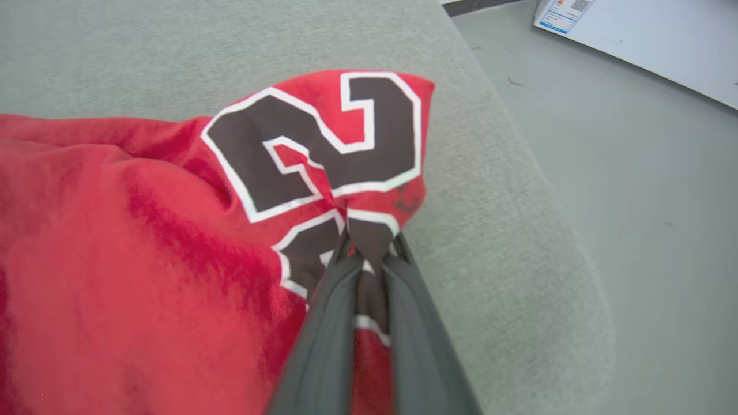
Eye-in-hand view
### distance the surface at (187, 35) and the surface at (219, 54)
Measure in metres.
Around 0.033 m.

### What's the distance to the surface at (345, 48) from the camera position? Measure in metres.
0.177 m.

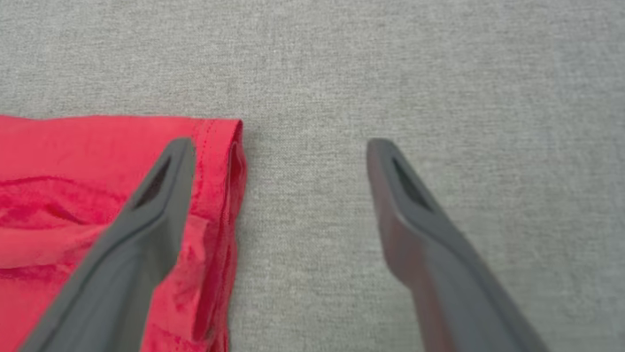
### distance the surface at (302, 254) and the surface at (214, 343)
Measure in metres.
Around 0.051 m.

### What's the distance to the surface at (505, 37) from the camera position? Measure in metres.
0.204 m.

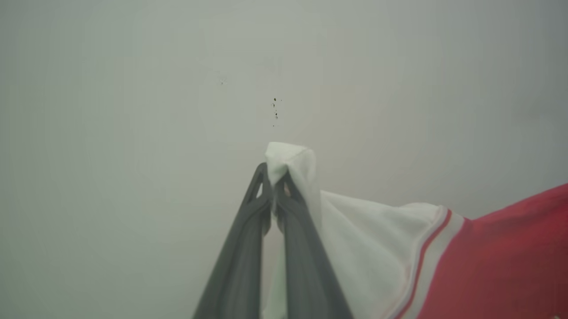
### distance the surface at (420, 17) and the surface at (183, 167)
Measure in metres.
Around 0.614 m.

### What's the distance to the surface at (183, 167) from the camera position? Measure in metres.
0.444 m.

